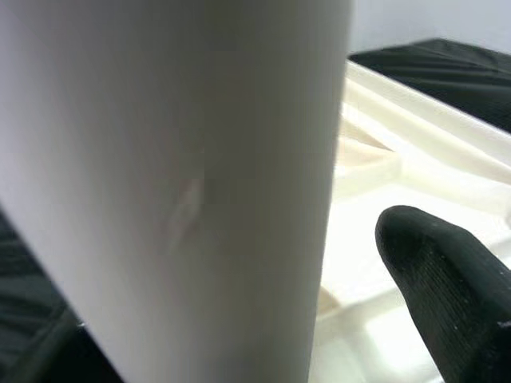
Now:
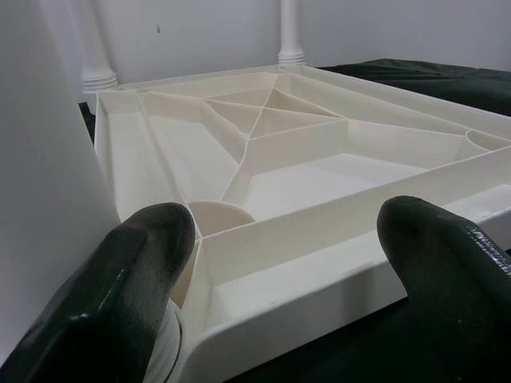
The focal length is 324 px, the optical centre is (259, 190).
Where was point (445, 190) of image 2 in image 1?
hidden
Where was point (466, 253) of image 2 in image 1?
on the gripper
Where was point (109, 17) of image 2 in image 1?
out of view
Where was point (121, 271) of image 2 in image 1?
on the gripper
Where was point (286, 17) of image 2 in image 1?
out of view
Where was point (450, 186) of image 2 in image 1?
hidden
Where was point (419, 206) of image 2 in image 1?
on the gripper
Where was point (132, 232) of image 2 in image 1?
on the gripper
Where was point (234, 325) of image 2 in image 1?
out of view
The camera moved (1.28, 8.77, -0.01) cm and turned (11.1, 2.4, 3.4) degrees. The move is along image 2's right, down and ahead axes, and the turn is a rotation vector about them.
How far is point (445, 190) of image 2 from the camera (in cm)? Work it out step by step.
Match in image 1: hidden, so can't triangulate
Depth ≈ 17.5 cm
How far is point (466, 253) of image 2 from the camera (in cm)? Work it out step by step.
Match in image 1: it moves with the camera, so can't triangulate
Depth ≈ 6.7 cm
